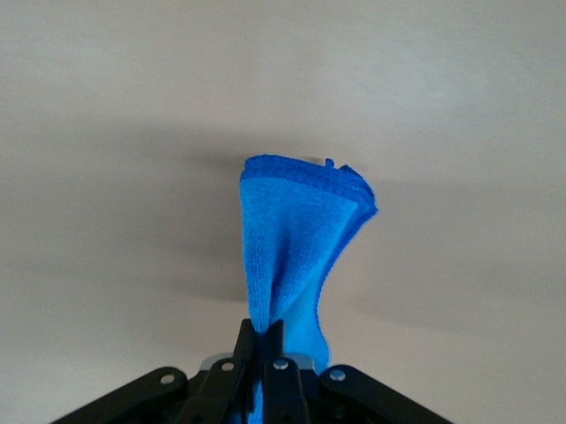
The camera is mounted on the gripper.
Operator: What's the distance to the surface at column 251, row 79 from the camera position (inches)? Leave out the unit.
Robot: 12.1
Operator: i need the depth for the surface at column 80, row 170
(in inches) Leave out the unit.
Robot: 13.6
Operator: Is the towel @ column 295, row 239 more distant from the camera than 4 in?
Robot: Yes
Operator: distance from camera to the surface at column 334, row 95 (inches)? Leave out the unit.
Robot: 12.0
